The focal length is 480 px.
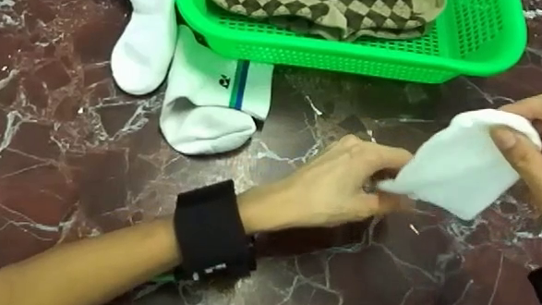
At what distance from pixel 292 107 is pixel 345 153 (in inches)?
6.18

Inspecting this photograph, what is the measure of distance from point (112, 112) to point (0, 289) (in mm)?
211

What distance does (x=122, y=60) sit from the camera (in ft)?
1.729

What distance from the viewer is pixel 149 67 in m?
0.520

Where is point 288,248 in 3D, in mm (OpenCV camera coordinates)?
(17, 95, 504)

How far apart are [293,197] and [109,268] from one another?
0.154m

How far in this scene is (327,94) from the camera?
57.0 cm

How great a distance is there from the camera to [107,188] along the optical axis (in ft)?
1.618

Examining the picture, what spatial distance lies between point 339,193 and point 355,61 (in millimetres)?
176

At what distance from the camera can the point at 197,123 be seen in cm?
51.7

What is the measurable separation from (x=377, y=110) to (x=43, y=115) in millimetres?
376

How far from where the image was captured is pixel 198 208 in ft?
1.298

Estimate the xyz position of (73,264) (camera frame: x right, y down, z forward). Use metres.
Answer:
(-0.154, 0.086, 0.381)

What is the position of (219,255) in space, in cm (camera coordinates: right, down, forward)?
(-4.0, 7.9, 38.6)

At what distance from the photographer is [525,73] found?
0.628 meters

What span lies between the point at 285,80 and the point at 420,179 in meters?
0.232

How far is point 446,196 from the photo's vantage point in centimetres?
41.1

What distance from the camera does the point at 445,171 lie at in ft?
1.226
